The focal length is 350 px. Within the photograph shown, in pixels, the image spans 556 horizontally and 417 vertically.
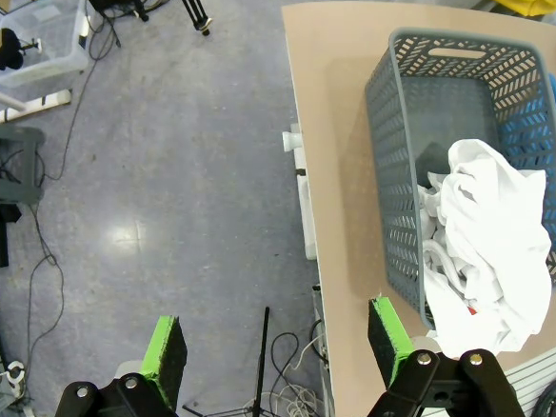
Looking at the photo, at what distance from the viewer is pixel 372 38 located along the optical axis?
16.72 inches

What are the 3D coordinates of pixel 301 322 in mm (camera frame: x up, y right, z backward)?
(-450, 92, -1315)

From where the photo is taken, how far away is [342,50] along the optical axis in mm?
424

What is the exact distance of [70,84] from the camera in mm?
1278

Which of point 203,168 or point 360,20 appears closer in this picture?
point 360,20

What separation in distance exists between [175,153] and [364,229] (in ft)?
3.375

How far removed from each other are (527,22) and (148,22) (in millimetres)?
1403

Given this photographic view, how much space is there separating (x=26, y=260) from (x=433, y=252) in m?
1.646

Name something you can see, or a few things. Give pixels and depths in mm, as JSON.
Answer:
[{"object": "floor", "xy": [148, 170], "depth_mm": 1291}]

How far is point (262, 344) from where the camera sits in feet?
3.978

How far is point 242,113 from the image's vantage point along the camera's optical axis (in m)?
1.293

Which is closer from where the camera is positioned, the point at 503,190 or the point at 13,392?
the point at 503,190

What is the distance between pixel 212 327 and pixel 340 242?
103.6cm

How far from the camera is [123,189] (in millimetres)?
1291

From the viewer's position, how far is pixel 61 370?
129.4 centimetres

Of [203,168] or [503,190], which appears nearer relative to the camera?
[503,190]

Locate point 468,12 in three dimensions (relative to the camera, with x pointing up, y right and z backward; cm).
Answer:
(31.4, 30.4, -42.8)

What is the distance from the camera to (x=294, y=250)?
4.293ft
